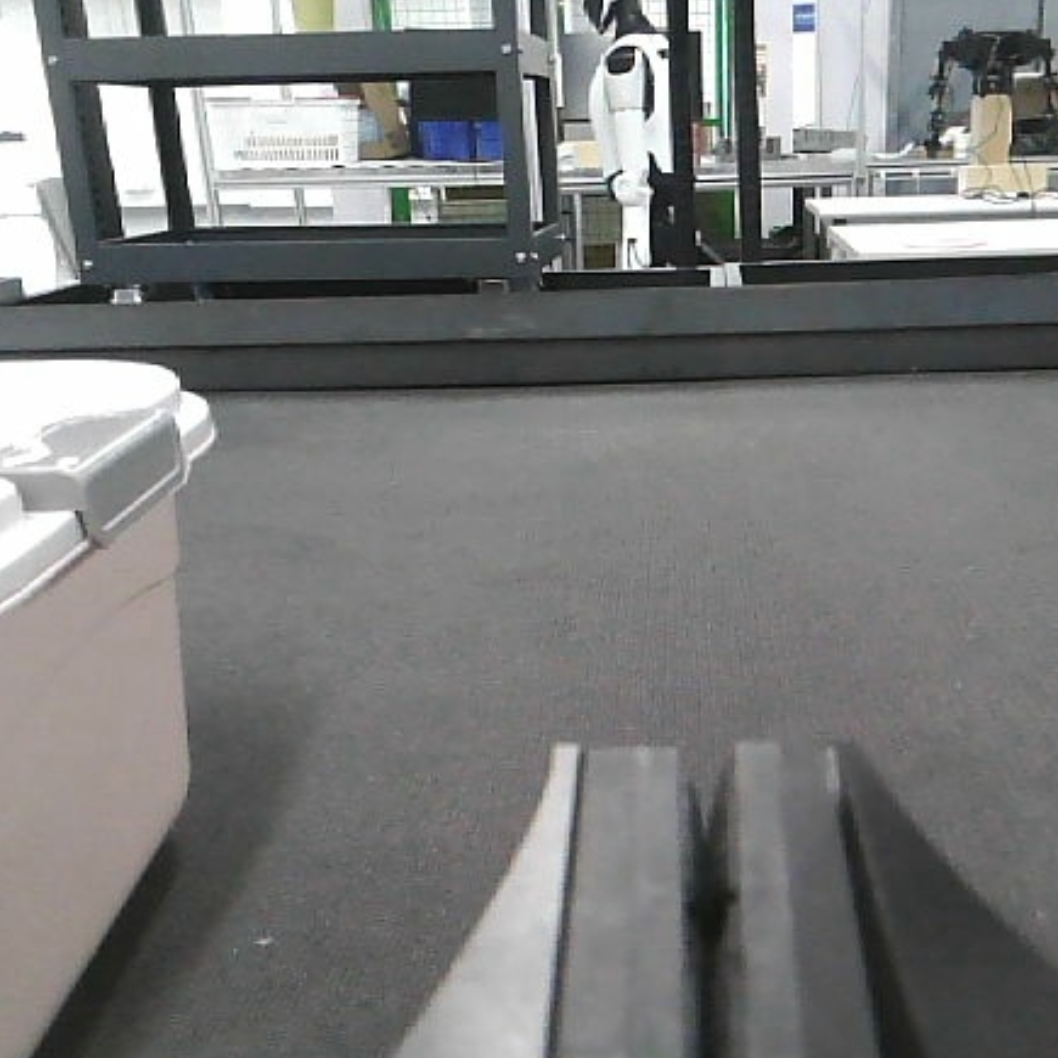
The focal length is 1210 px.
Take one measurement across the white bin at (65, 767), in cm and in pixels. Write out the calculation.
Real span ≈ 19.5 cm
Edge pixels: (65, 363), (65, 998)
Span in the image = 998 − 363 = 635 px
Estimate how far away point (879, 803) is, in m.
0.10
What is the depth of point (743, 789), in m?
0.10
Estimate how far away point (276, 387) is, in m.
1.10
